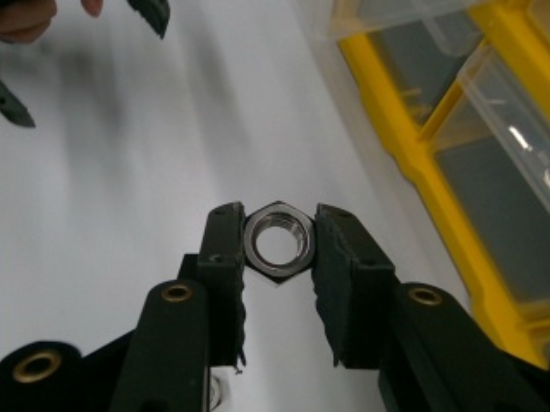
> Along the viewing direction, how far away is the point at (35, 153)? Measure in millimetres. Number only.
262
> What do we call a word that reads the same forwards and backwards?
It is called a palindrome.
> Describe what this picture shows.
A black two-fingered gripper holds a metal hex nut above a white surface, with a yellow and clear plastic organizer on the right and part of a hand at the top left.
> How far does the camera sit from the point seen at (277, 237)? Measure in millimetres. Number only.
248
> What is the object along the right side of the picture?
It is a yellow-framed case or organizer with clear plastic parts.
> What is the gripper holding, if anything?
A metal hex nut
